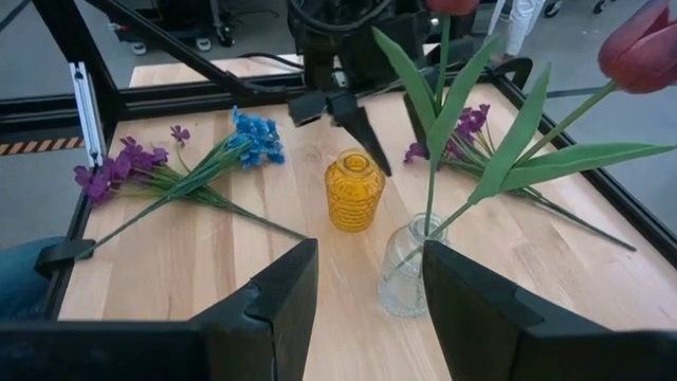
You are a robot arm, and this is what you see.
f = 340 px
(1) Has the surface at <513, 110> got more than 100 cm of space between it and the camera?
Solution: no
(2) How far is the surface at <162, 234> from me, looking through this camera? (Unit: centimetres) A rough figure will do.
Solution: The surface at <162, 234> sits about 43 cm away.
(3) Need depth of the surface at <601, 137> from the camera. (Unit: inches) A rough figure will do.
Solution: About 79 in.
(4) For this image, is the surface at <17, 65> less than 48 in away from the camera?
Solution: no
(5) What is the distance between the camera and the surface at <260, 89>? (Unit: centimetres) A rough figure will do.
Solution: About 61 cm from the camera.
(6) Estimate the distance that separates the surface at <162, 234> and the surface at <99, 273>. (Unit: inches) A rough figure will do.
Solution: It's about 3 in.
